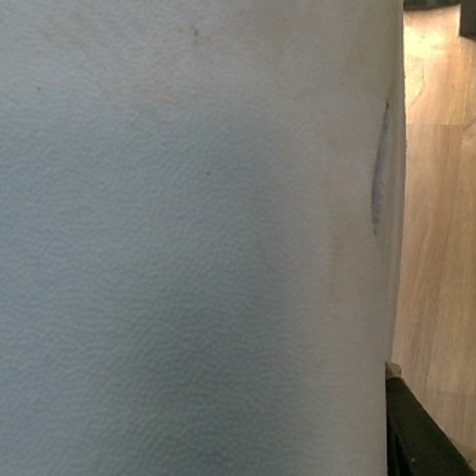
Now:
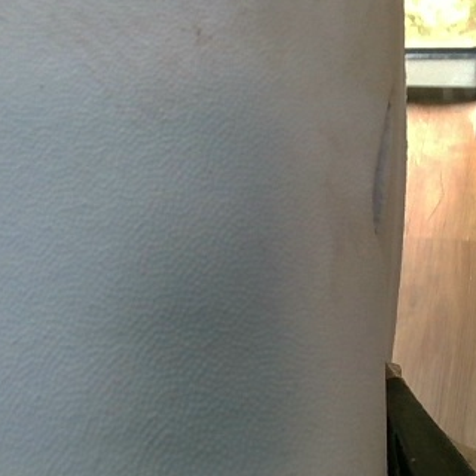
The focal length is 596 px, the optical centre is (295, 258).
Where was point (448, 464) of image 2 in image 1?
on the gripper
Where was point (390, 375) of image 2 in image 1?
on the gripper
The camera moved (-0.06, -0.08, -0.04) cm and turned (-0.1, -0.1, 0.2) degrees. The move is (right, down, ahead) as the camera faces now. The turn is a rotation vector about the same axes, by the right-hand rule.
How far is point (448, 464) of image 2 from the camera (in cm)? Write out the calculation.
In image 1: it moves with the camera, so can't triangulate
Depth ≈ 7.2 cm
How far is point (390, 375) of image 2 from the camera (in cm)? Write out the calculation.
In image 1: it moves with the camera, so can't triangulate
Depth ≈ 8.9 cm
